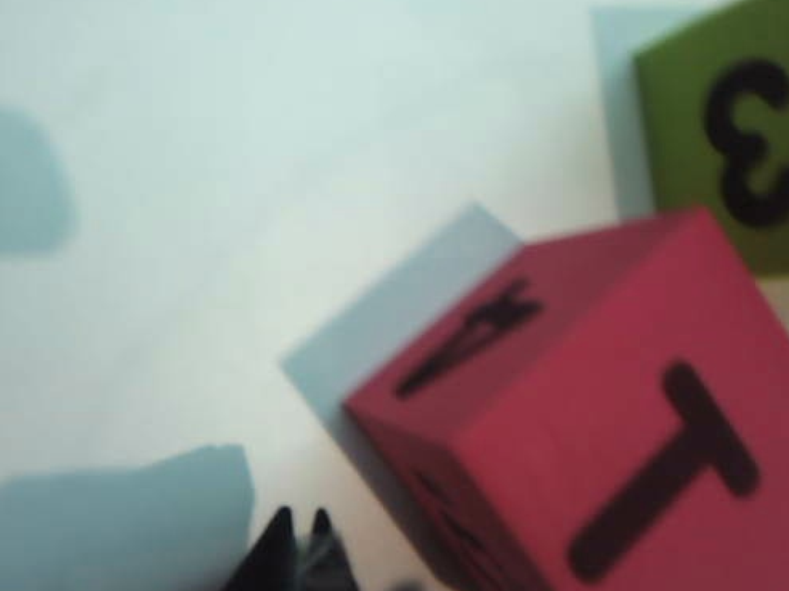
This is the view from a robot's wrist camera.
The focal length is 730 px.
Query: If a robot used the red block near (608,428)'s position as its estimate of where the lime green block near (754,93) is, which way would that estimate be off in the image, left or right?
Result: left
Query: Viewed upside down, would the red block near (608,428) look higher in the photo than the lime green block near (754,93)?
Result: yes
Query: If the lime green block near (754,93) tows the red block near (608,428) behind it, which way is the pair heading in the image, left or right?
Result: right
